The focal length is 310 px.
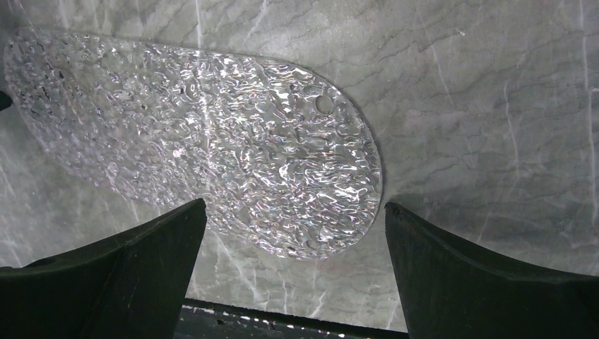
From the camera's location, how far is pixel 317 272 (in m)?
0.193

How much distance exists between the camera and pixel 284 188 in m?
0.174

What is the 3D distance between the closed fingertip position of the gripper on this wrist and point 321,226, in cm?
3.3

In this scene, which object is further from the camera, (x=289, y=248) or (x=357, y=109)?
(x=289, y=248)

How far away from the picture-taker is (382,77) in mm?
127

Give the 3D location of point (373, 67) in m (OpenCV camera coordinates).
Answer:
(0.028, -0.042, 0.127)

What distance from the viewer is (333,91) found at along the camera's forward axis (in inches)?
5.45

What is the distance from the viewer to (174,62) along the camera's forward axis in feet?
0.549

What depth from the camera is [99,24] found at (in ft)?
0.586

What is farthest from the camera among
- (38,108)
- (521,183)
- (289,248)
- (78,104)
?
(38,108)

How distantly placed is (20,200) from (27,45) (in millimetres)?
209

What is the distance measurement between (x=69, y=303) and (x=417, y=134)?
12.7cm

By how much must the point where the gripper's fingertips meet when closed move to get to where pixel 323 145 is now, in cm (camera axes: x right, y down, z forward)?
(1.5, -3.0, 0.3)

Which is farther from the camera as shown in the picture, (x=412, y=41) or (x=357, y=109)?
(x=357, y=109)

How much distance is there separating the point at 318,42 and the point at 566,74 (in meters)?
0.091

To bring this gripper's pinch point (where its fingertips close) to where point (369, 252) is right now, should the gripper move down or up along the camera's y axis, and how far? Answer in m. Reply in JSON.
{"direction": "down", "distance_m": 0.028}

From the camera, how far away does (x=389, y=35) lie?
0.120 m

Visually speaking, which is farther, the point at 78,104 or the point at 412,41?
the point at 78,104

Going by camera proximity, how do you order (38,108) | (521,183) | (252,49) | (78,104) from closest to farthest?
(521,183)
(252,49)
(78,104)
(38,108)

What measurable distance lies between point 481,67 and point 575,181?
0.057 m

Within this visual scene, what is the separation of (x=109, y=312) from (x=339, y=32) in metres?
0.123

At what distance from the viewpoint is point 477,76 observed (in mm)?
114

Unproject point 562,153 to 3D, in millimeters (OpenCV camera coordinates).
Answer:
(96, -5, 113)

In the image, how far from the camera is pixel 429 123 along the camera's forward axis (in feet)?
0.419

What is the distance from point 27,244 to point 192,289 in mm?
281

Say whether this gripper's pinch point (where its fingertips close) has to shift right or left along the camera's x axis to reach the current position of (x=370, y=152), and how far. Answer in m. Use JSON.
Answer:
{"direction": "right", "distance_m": 0.036}

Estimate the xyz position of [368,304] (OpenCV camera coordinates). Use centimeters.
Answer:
(3.9, 8.3, 18.7)
